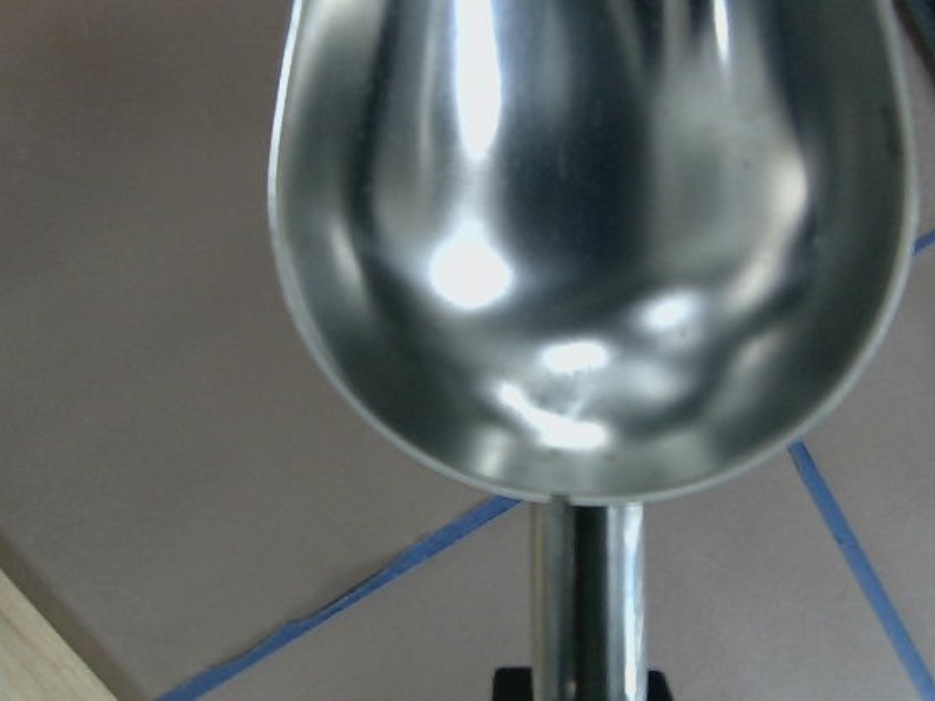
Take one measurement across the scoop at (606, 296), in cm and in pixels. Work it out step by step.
Actual size ≈ 11.5 cm
Edges: (287, 296), (898, 296)
Size in the image = 898 − 287 = 611 px
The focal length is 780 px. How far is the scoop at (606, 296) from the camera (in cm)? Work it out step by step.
Distance = focal length × actual size ÷ size in the image = 780 × 11.5 ÷ 611 = 14.7 cm
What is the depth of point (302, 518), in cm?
36.4
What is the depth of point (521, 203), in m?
0.143
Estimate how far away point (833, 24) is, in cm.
15.1
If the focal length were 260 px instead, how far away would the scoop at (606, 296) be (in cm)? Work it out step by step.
Distance = focal length × actual size ÷ size in the image = 260 × 11.5 ÷ 611 = 4.9 cm
